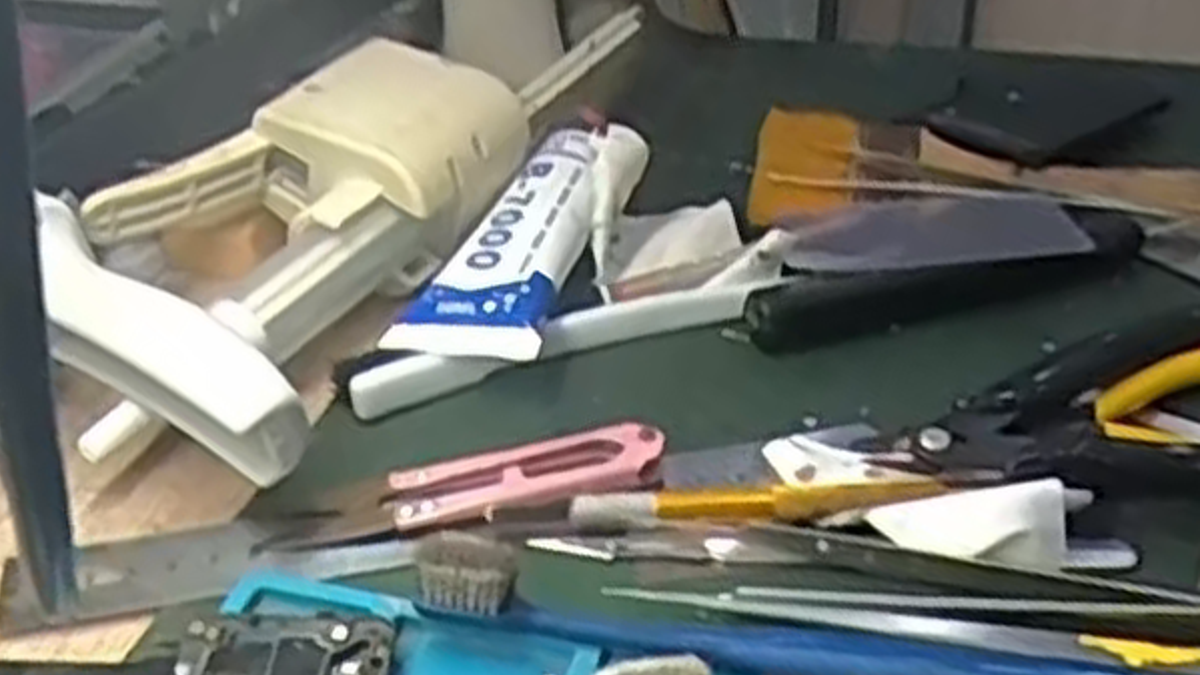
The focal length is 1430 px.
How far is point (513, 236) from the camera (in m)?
0.422
